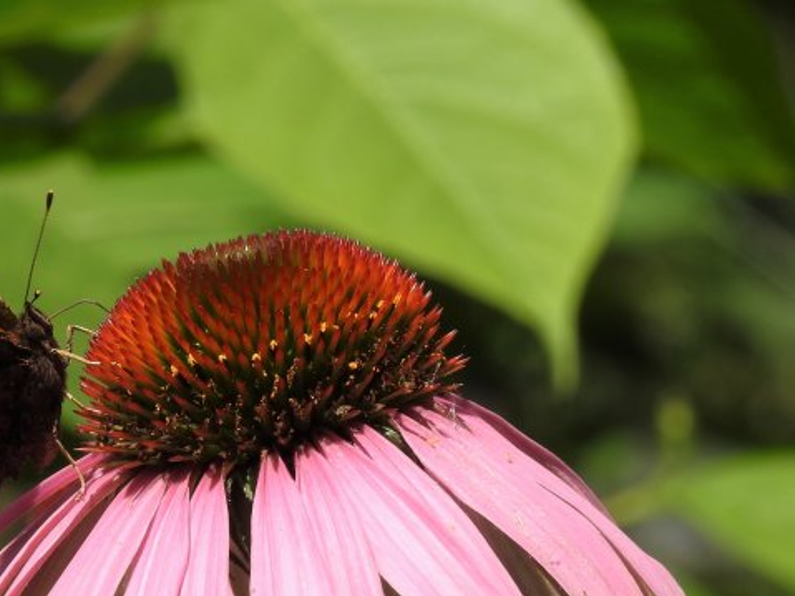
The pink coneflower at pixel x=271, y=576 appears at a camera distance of 21.0 cm.
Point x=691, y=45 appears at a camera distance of 35.3 cm.
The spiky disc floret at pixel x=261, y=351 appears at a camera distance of 23.9 cm.
